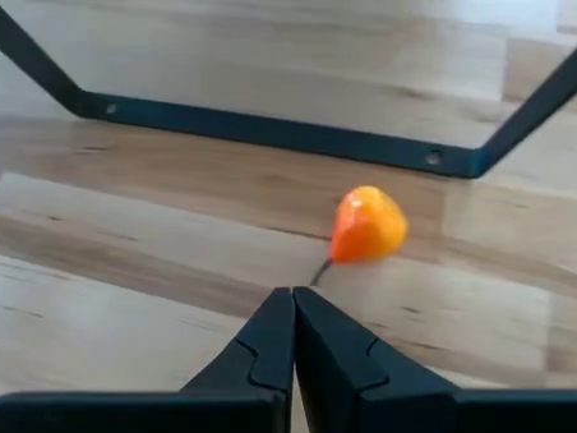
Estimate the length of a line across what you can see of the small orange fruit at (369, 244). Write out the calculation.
True size ~ 2.6 cm
Edges: (332, 231), (392, 253)
Size in pixels = sqrt((392 - 332)**2 + (253 - 231)**2) = 64 px
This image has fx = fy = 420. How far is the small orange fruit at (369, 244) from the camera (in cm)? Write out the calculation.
Distance = focal length * true size / size in pixels = 420 * 2.6 / 64 = 17.1 cm
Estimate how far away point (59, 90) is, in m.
0.213
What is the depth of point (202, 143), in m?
0.216
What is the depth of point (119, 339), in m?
0.195
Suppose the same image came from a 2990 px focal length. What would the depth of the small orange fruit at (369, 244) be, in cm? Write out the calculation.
Distance = focal length * true size / size in pixels = 2990 * 2.6 / 64 = 121.5 cm
